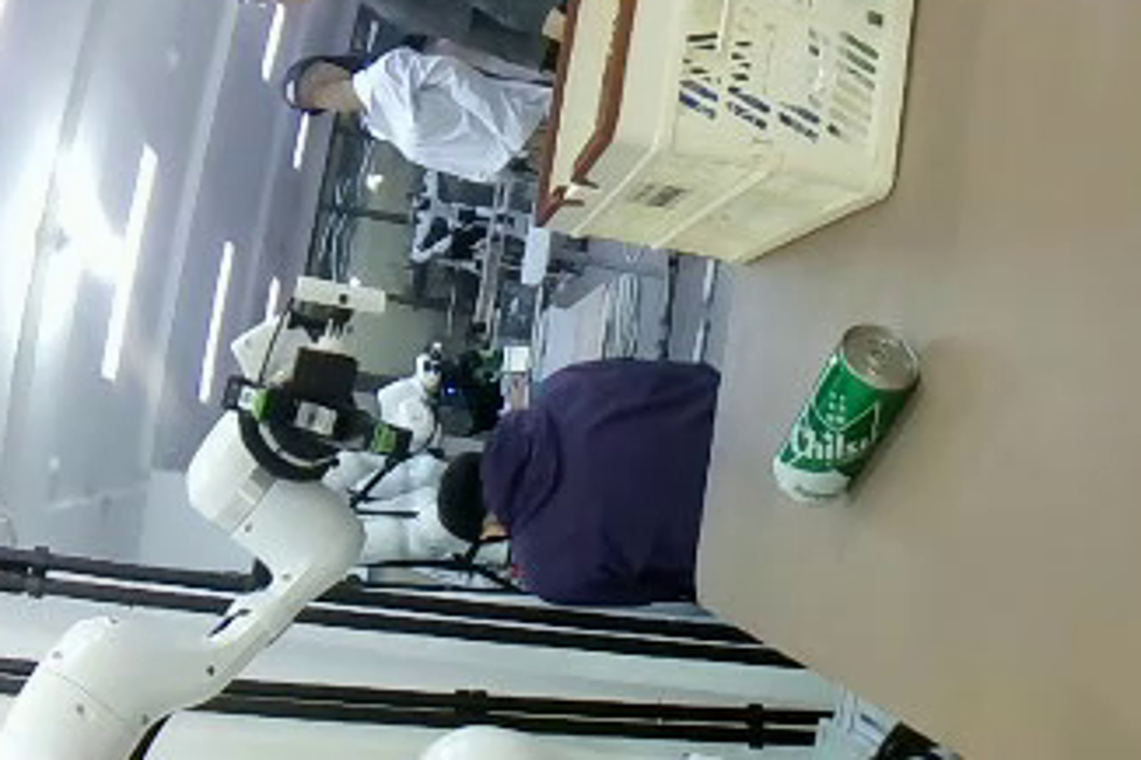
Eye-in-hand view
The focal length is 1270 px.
How wide must the gripper open to fit around the can seen at (841, 411)? In centimeters, please. Reply in plain English.
Approximately 5.4 cm.

If I'm looking through this camera, how far away is the can seen at (841, 411)? In centimeters, please. Reply in plain English.
It's roughly 78.6 cm from the lens.

